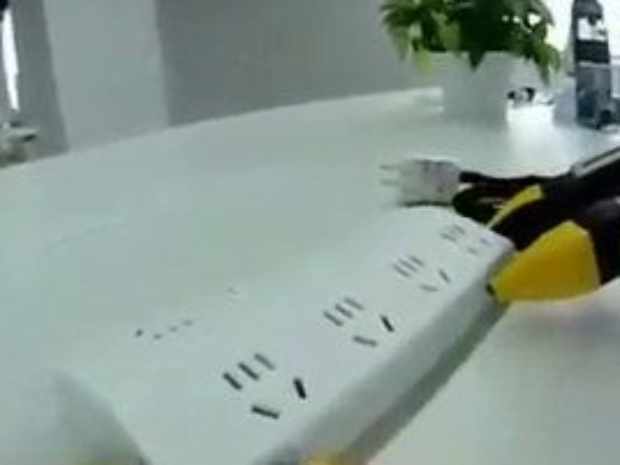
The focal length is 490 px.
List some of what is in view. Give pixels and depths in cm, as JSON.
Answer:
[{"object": "white pot", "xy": [475, 89], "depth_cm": 86.1}, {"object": "dark bottle", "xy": [595, 61], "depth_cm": 72.7}, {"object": "long white plastic power strip", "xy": [292, 357], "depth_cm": 13.7}]

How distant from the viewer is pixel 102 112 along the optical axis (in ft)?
9.319

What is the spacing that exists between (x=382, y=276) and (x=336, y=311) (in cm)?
3.3

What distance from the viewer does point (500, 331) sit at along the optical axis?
0.190 metres

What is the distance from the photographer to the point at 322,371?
5.32 inches

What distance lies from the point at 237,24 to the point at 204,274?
10.082ft

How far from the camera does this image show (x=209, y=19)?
3.095 meters

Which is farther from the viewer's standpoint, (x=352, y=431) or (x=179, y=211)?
(x=179, y=211)

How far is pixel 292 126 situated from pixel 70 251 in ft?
1.931

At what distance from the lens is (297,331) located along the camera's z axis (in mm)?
148

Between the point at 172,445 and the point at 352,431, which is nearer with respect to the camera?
the point at 172,445

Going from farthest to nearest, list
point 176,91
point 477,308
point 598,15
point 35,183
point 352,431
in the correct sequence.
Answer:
1. point 176,91
2. point 598,15
3. point 35,183
4. point 477,308
5. point 352,431

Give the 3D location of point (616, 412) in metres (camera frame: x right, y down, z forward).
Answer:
(0.108, 0.058, 0.136)

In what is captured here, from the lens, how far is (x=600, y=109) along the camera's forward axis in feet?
2.457

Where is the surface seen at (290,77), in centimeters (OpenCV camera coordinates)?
(-9.7, -94.3, 289.4)

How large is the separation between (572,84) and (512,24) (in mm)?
156

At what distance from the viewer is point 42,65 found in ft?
8.510

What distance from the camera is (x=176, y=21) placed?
3.277m
